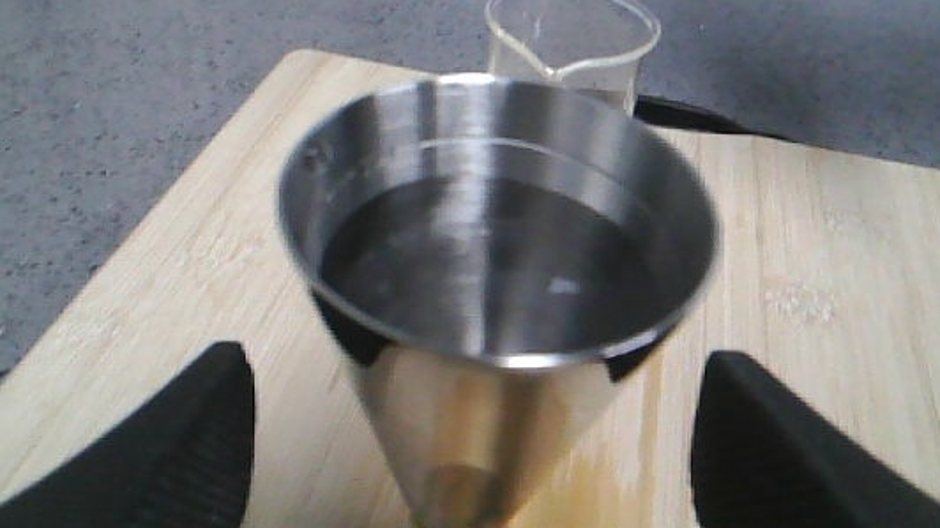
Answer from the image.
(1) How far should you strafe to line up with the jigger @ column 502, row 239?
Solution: 3 mm to the right
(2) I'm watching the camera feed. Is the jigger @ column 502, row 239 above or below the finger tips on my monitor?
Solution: above
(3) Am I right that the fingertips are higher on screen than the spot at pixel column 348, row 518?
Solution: yes
